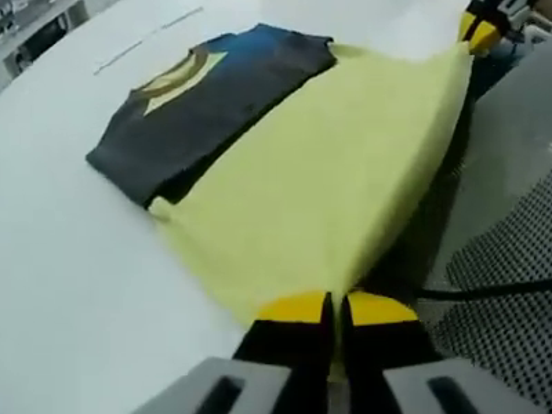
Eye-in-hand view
Who's closer to the camera, point (370, 236) or point (180, 369)?
(A) point (370, 236)
(B) point (180, 369)

A

State how much farther from the camera point (153, 4) is than point (296, 37).
(A) 28 centimetres
(B) 51 centimetres

A

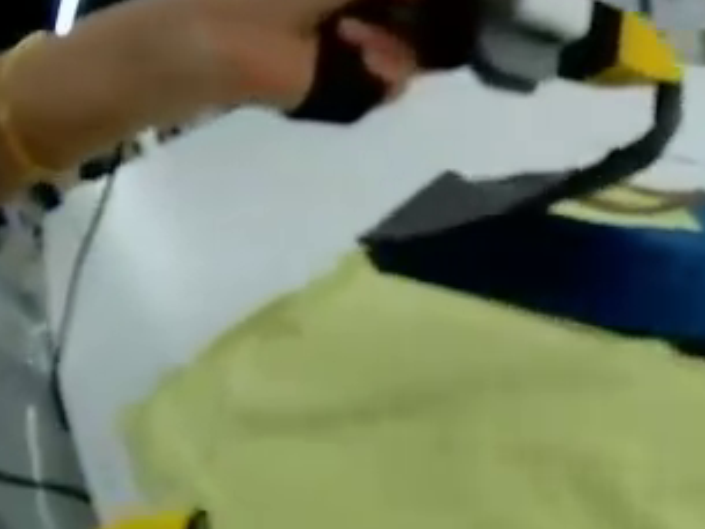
Who's closer to the camera, point (260, 31) or point (384, 398)?
(A) point (260, 31)
(B) point (384, 398)

A

State how much farther from the camera point (121, 257) is than point (657, 188).
(A) 27 centimetres
(B) 15 centimetres

A

